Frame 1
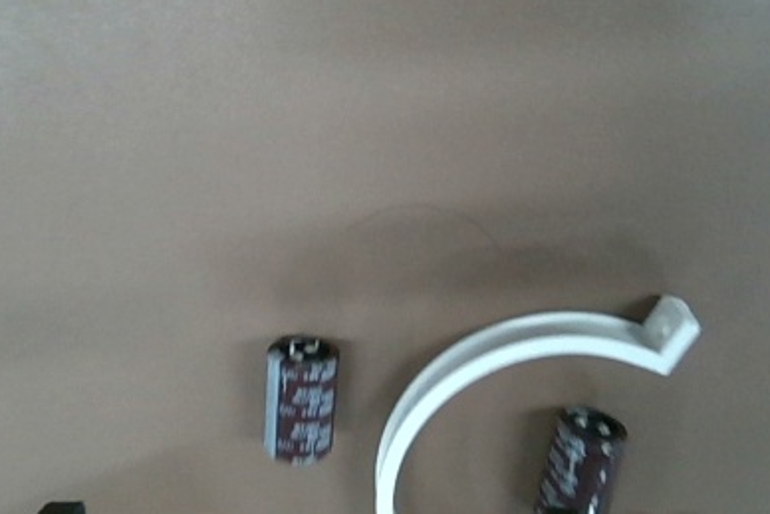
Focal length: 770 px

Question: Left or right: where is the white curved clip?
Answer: right

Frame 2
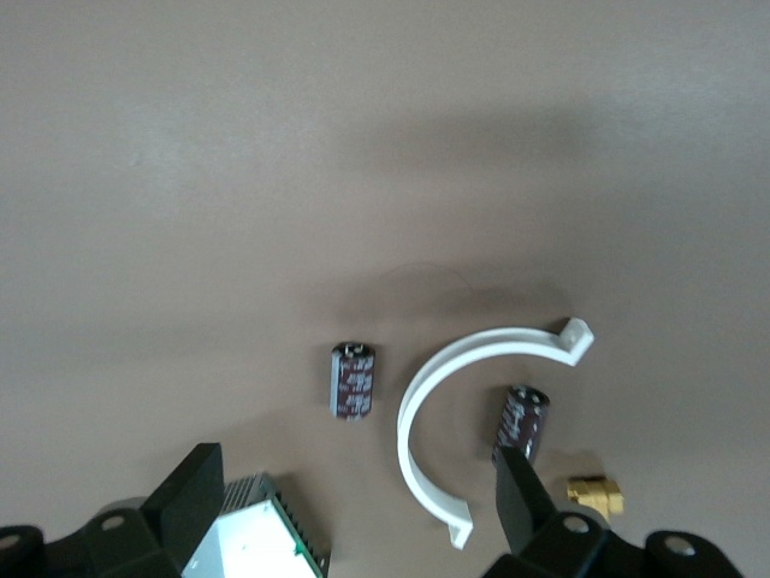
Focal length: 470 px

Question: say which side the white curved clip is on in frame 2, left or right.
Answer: right

